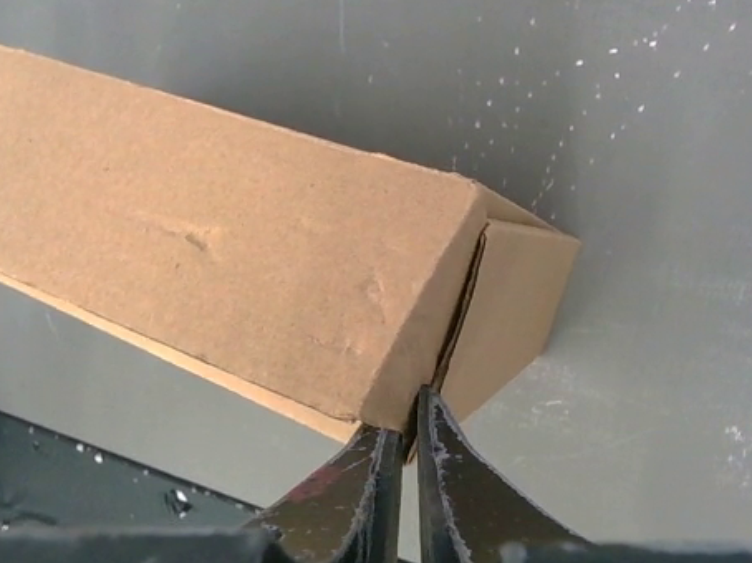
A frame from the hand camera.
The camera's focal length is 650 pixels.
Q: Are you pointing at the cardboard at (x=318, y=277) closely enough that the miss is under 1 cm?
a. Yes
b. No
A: b
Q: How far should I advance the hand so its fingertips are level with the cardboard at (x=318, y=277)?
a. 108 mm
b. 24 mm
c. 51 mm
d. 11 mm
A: b
